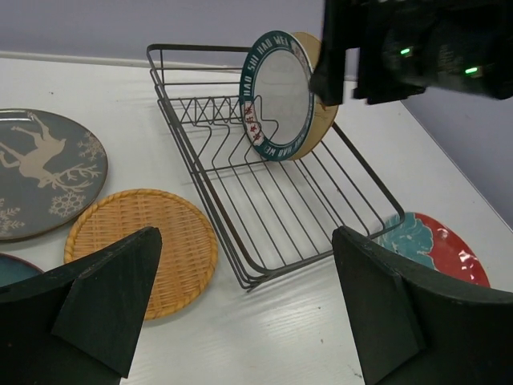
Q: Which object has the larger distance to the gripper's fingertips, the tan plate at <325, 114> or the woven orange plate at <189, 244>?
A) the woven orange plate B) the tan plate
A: B) the tan plate
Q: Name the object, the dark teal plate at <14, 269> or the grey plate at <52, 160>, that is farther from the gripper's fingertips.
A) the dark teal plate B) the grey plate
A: B) the grey plate
